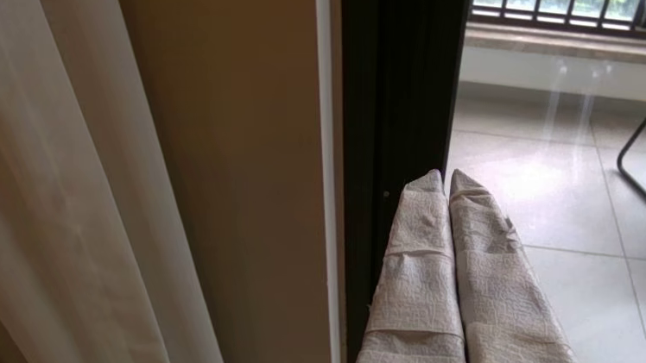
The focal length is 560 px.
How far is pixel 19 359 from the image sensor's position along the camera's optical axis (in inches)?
24.36

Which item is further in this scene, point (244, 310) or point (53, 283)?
point (244, 310)

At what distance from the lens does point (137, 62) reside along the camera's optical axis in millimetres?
524

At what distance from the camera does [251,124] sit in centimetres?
54.3

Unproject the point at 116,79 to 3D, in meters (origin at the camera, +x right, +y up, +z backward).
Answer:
(-0.154, 0.075, -0.454)

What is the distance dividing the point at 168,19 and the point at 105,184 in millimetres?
145

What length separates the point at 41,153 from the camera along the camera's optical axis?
1.449 feet

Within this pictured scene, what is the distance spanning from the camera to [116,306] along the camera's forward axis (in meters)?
0.54

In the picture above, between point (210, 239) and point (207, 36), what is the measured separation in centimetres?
24.4

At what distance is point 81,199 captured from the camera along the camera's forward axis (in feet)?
1.55

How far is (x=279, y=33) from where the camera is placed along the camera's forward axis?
48.2cm

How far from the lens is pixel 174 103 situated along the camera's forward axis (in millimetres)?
544

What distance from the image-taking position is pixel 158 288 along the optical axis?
22.21 inches

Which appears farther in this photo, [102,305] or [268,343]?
[268,343]

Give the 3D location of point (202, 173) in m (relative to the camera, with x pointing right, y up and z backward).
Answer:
(-0.119, 0.005, -0.591)

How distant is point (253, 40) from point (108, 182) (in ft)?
0.54

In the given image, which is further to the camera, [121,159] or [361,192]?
[361,192]

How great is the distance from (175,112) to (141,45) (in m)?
0.07

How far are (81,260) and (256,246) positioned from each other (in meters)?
0.19

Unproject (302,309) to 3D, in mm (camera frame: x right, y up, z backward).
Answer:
(-23, -164, -701)

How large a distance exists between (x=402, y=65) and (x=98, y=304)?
38.8 centimetres
